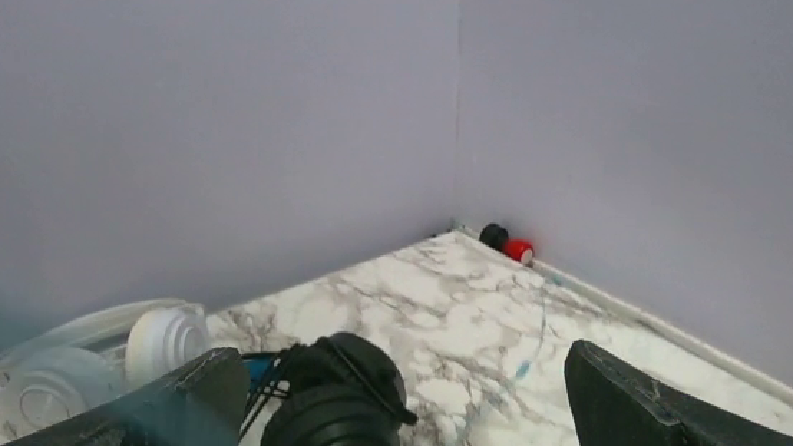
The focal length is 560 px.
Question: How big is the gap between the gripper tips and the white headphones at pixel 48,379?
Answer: Approximately 424 mm

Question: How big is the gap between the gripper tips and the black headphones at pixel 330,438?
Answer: Approximately 242 mm

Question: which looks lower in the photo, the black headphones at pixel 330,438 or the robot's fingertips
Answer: The black headphones at pixel 330,438

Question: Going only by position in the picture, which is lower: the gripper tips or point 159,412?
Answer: Point 159,412

